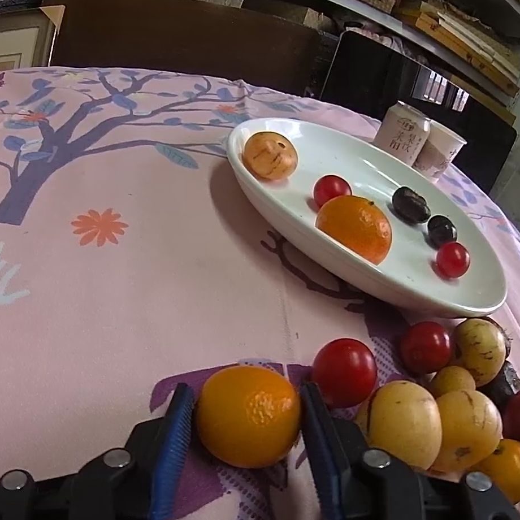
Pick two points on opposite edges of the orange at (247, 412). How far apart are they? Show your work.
True size ~ 3.6 cm
Edges: (241, 468), (253, 365)
Apparent size = sqrt((253 - 241)**2 + (468 - 365)**2) = 104 px
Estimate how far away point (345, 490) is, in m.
0.07
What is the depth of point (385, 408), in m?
0.12
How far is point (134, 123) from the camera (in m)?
0.28
